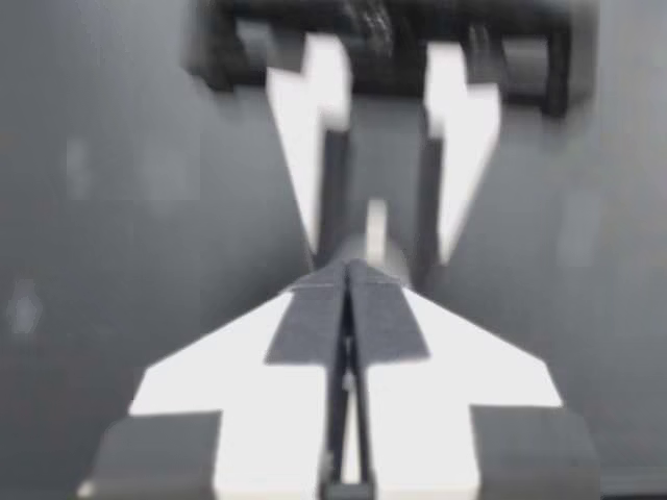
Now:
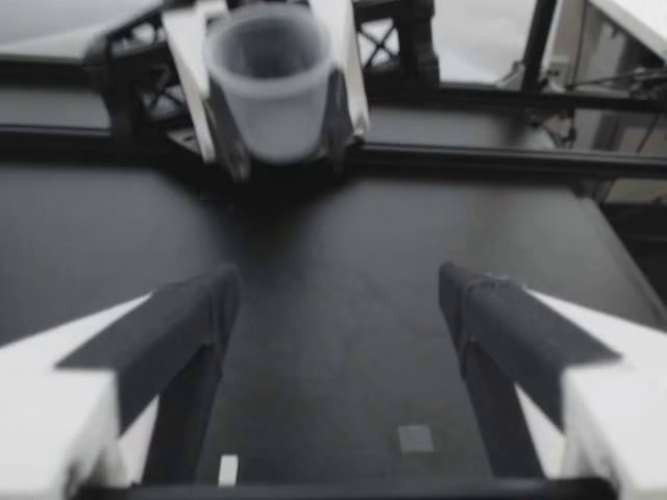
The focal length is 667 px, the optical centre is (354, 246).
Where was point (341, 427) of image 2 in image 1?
[496, 216]
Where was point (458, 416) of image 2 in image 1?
[625, 219]
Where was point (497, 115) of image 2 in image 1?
out of view
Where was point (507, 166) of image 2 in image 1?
out of view
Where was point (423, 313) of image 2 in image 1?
[592, 104]
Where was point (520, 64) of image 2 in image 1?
out of view
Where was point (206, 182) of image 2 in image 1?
out of view
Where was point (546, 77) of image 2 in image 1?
out of view
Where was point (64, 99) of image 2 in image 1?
out of view
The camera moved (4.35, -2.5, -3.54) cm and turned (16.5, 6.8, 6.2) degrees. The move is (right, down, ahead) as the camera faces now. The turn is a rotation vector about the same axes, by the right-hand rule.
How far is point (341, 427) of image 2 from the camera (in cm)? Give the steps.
Same point in image 1: (496, 216)
Lens distortion: small
Without the rotation = (496, 216) rotated by (-16.5, -6.8, -6.2) degrees = (424, 399)
Parallax in x = 424 - 341 = 83 px
Pixels from centre = 424 - 354 = 70 px
Depth = (focal length * move right - pixels from centre * move ahead) / parallax = (667 * 4.35 - 70 * (-3.54)) / 83 = (2901.45 - (-247.8)) / 83 = 3149.25 / 83 = 37.9 cm
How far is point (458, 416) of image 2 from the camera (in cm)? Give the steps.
Same point in image 1: (625, 219)
Lens distortion: small
Without the rotation = (625, 219) rotated by (-16.5, -6.8, -6.2) degrees = (548, 387)
Parallax in x = 548 - 458 = 90 px
Pixels from centre = 548 - 354 = 194 px
Depth = (focal length * move right - pixels from centre * move ahead) / parallax = (667 * 4.35 - 194 * (-3.54)) / 90 = (2901.45 - (-686.76)) / 90 = 3588.21 / 90 = 39.9 cm
